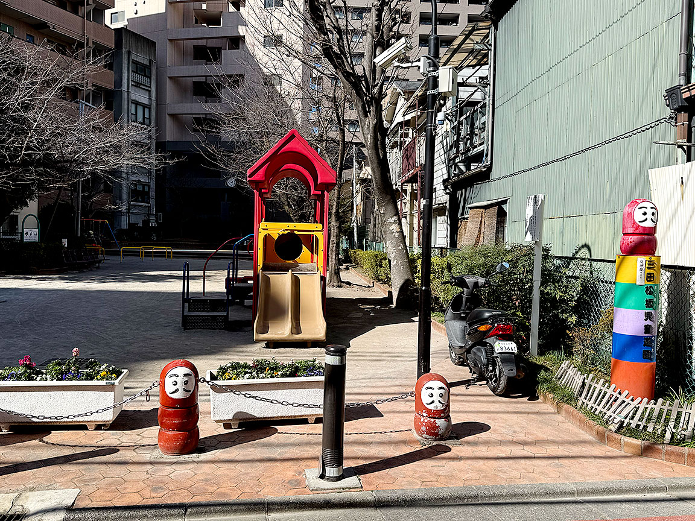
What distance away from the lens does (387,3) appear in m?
14.8

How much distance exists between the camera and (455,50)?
18.5 meters

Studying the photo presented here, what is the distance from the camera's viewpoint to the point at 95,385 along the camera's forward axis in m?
5.79

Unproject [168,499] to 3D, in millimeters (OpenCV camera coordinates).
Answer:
(-1339, 1784, 4436)

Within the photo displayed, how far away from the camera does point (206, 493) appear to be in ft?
15.0

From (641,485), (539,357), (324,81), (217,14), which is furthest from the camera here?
(217,14)

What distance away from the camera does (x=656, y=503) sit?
4798 mm

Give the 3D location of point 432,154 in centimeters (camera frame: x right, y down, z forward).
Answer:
(110, -138, 782)

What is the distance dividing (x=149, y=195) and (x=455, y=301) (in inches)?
1792

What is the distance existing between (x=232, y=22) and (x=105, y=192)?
760 inches

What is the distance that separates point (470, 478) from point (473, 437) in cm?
104

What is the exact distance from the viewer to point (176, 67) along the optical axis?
51072 mm

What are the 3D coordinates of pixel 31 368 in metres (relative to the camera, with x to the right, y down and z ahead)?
(-3.18, 1.09, 5.95)

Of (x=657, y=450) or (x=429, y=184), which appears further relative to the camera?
(x=429, y=184)

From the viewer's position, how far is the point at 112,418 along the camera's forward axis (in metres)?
5.85

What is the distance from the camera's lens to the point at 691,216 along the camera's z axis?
747 cm

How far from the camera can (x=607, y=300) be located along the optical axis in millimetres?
8727

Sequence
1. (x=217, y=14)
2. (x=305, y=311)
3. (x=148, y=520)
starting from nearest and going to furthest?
(x=148, y=520) < (x=305, y=311) < (x=217, y=14)

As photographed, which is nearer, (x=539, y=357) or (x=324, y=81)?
(x=539, y=357)

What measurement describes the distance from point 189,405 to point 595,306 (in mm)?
6338

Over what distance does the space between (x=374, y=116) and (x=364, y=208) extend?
25325 millimetres

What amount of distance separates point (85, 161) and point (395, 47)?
17.9m
